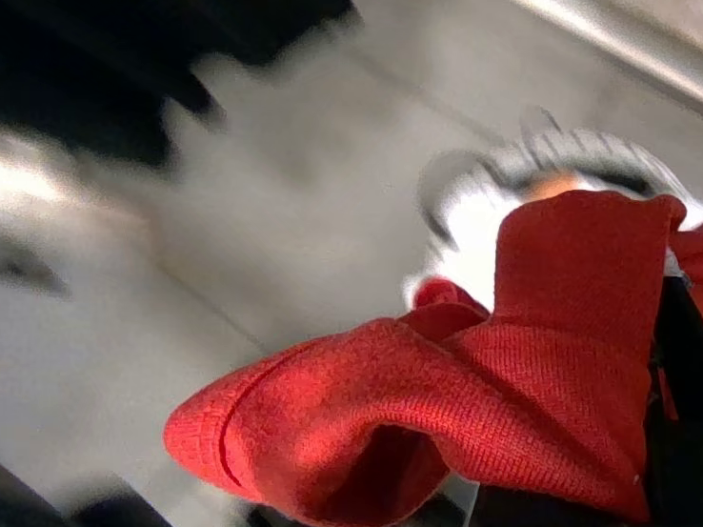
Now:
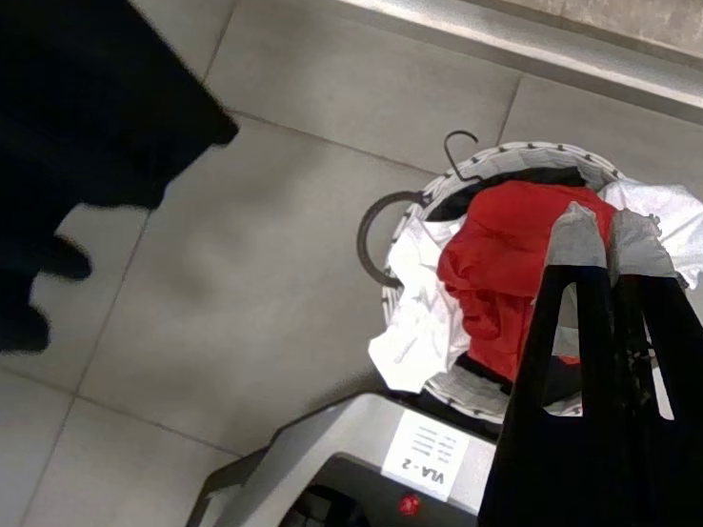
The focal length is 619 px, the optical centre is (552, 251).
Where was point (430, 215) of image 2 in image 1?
[494, 182]
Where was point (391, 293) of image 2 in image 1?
[436, 241]
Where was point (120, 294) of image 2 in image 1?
[219, 191]
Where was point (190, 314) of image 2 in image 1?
[272, 224]
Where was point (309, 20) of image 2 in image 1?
out of view
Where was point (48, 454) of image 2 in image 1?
[128, 312]
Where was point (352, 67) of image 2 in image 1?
[470, 34]
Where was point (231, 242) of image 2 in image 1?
[323, 168]
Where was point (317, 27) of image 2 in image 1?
out of view
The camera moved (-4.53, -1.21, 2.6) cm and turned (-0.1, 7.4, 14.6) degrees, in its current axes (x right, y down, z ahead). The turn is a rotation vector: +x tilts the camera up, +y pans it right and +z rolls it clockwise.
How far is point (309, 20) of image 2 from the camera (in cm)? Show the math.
Same point in image 1: out of view, so can't triangulate
Depth ≈ 120.5 cm
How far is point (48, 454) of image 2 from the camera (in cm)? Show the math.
Same point in image 1: (128, 312)
Lens distortion: too large to triangulate
Depth ≈ 112.9 cm
